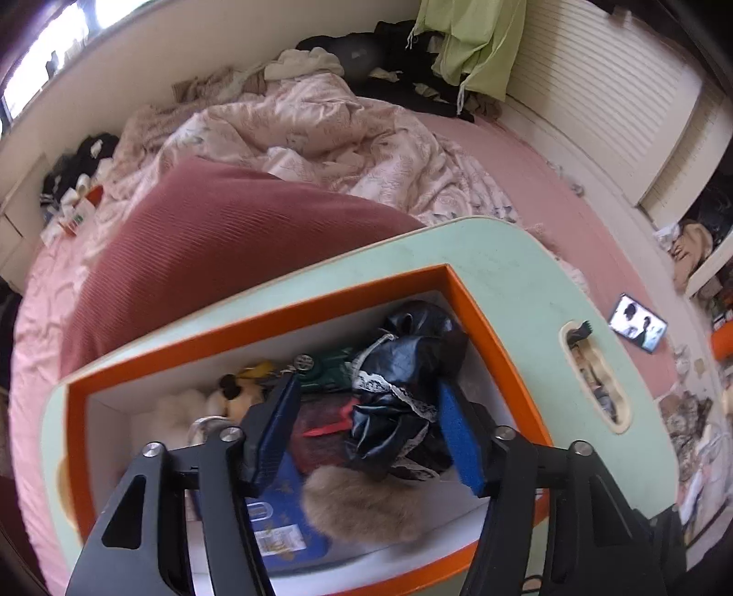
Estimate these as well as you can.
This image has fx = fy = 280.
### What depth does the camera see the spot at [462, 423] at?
8.3 centimeters

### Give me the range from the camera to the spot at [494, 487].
6.0 centimeters

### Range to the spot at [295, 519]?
11.6 centimeters

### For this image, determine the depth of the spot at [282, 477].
12.7 centimeters

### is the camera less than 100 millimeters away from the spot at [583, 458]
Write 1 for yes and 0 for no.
1

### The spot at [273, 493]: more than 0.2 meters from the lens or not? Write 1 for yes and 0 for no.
0

